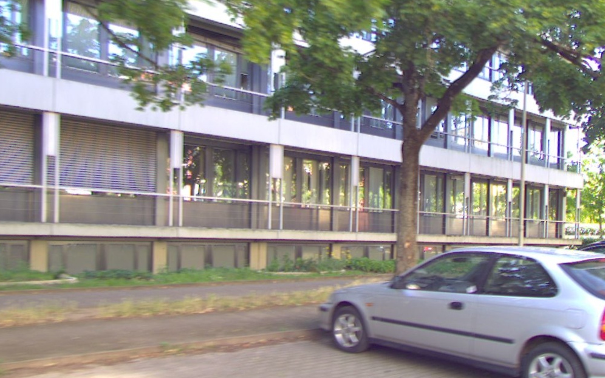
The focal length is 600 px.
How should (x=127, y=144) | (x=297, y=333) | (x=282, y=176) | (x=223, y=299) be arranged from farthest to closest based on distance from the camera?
(x=282, y=176) > (x=127, y=144) > (x=223, y=299) > (x=297, y=333)

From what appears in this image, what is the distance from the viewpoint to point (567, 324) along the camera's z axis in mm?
5191

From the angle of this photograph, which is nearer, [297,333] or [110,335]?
[110,335]

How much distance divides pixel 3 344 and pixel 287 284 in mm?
8031

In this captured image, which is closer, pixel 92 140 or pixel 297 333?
pixel 297 333

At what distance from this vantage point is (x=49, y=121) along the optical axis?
16.4 m

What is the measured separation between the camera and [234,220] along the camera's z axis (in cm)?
2142

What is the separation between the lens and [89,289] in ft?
38.2

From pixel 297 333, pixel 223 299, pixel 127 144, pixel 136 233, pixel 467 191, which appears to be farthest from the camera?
pixel 467 191

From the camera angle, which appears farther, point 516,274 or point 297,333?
point 297,333

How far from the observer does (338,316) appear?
7315mm

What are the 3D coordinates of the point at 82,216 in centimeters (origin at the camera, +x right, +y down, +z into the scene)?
(-654, 79, 1802)

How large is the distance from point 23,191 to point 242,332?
12.0 meters

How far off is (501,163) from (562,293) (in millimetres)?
25976

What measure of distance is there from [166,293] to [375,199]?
15773mm

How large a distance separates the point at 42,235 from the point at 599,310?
1509cm

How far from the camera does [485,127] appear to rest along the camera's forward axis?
31651 mm

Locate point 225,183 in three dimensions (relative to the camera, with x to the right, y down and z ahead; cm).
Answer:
(-300, -20, 2349)

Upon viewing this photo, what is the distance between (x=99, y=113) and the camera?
17.2 metres

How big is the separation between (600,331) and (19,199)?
15867 mm

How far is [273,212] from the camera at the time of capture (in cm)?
2257

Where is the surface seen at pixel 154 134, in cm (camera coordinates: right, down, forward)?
(-473, -166, 1958)

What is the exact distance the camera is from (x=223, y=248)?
21.0 metres
